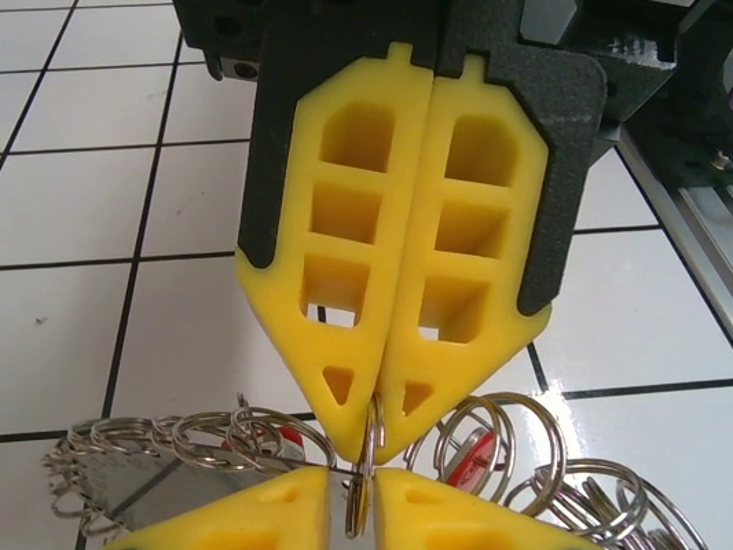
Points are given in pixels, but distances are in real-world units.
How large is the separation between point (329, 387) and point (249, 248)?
26 millimetres

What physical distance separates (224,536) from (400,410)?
0.033 meters

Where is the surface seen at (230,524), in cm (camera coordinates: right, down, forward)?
(-1.8, 3.3, 7.1)

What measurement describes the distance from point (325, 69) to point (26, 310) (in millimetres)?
258

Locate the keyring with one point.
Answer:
(184, 444)

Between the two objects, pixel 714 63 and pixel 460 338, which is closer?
pixel 460 338

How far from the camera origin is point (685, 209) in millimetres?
332

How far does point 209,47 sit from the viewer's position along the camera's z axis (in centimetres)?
11.8

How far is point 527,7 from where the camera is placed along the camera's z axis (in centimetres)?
8.4

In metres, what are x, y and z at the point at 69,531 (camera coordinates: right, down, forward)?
(-0.118, 0.102, 0.206)

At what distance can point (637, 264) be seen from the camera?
303mm

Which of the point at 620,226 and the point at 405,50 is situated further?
the point at 620,226

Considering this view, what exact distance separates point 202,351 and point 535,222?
208mm

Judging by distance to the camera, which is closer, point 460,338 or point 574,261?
point 460,338

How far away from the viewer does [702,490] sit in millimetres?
225

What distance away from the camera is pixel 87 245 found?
0.300 meters

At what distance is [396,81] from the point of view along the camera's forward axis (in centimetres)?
8.3

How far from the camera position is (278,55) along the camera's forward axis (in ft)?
0.272
